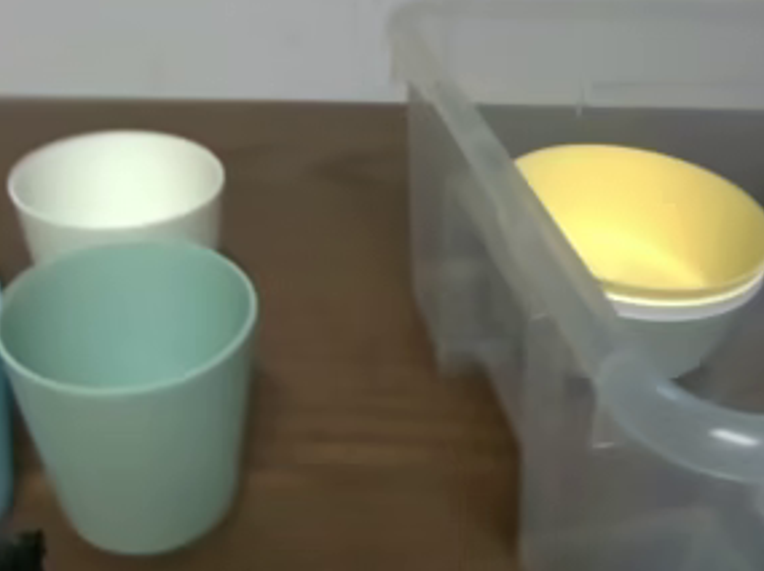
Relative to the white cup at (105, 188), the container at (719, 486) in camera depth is closer.
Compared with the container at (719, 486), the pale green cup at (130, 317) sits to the left in the photo.
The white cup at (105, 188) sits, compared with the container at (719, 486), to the left in the photo.
